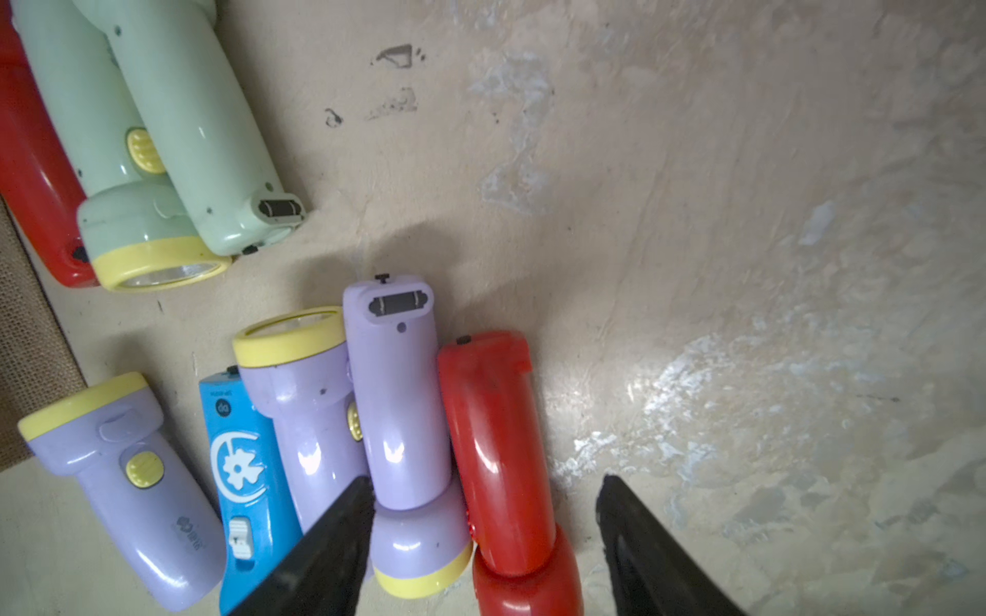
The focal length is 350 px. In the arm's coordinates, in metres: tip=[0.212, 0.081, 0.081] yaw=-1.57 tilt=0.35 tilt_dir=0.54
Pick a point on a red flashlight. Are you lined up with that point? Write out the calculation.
Red flashlight: at (495, 443)
Spot straight below the gripper: (507, 437)
Offset right in the picture ≈ -0.004 m
Offset up in the picture ≈ -0.003 m
Picture right, in the arm's axes = (cos(yaw), sin(yaw)) = (cos(-1.57), sin(-1.57)) = (0.001, -1.000)
Picture up, in the arm's axes = (-sin(yaw), cos(yaw)) = (1.000, 0.001)
Move = offset right × picture right + offset up × picture up = -0.004 × (0.001, -1.000) + (-0.003) × (1.000, 0.001) = (-0.003, 0.004) m
New position = tip + move = (0.212, 0.081) + (-0.003, 0.004) = (0.209, 0.085) m
Distance to move = √((-0.003)² + 0.004²) = 0.005 m
Lined up (within 0.02 m)? 0.005 < 0.02, so yes
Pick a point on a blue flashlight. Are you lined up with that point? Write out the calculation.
Blue flashlight: at (240, 469)
Spot straight below the gripper: (507, 437)
Offset right in the picture ≈ -0.125 m
Offset up in the picture ≈ -0.032 m
Picture right, in the arm's axes = (cos(yaw), sin(yaw)) = (cos(-1.57), sin(-1.57)) = (0.001, -1.000)
Picture up, in the arm's axes = (-sin(yaw), cos(yaw)) = (1.000, 0.001)
Move = offset right × picture right + offset up × picture up = -0.125 × (0.001, -1.000) + (-0.032) × (1.000, 0.001) = (-0.032, 0.125) m
New position = tip + move = (0.212, 0.081) + (-0.032, 0.125) = (0.180, 0.206) m
Distance to move = √((-0.032)² + 0.125²) = 0.129 m
Lined up (within 0.02 m)? 0.129 ≥ 0.02, so no
